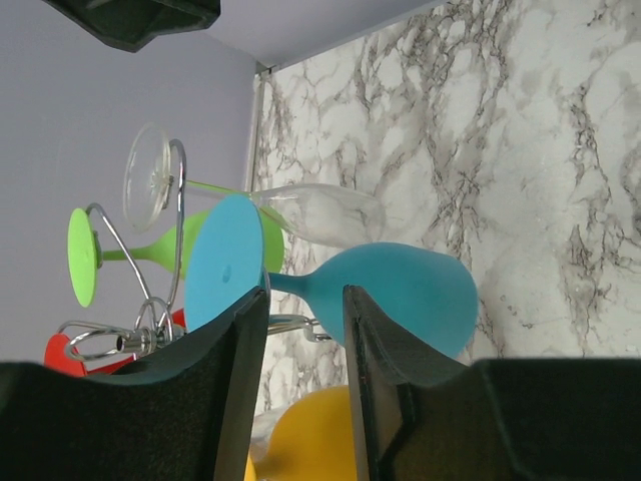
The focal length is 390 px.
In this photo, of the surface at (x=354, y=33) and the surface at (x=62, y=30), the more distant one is the surface at (x=354, y=33).
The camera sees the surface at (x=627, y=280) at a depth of 13.8 in.
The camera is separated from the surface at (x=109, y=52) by 22.0 in.
